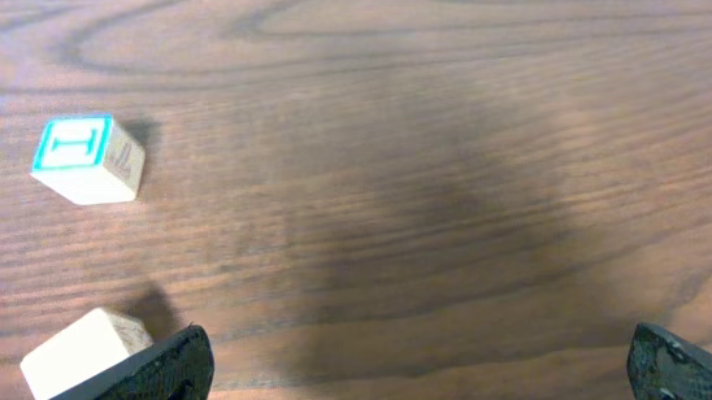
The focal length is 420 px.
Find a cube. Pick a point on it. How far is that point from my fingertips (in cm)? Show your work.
Where the fingertips would meet: pixel (410, 363), depth ≈ 9.5 cm
Cube: pixel (87, 165), depth ≈ 18.6 cm
Ahead = object depth - fingertip depth = 18.6 - 9.5 = 9.1 cm
Right of the fingertips ≈ -14.5 cm
Down from the fingertips ≈ -5.4 cm
Straight-line distance = √(ahead² + right² + down²) = √(9.1² + (-14.5)² + (-5.4)²) = 18.0 cm
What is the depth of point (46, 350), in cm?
15.3
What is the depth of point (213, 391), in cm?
17.6
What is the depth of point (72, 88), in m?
0.244
